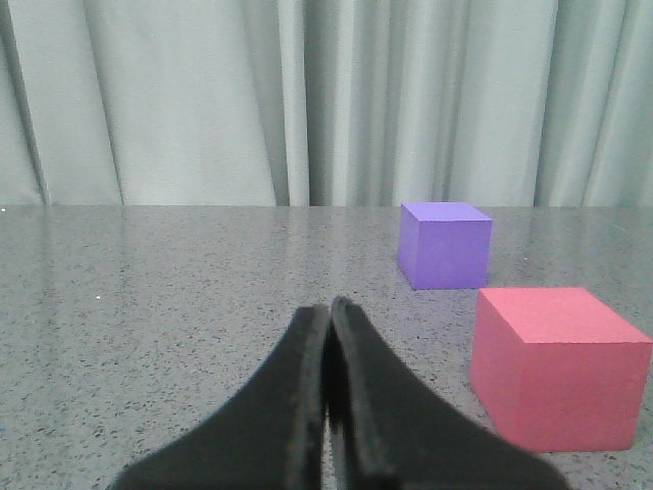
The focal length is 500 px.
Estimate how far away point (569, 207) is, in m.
0.687
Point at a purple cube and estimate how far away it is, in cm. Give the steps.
Location: (443, 235)
Edges: (399, 245), (489, 245)
Size in the image = 489 − 399 = 90 px
True size ≈ 7.9 cm
Distance = focal length × true size / size in the image = 500 × 7.9 / 90 = 43.9 cm
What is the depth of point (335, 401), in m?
0.098
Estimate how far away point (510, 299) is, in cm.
26.4
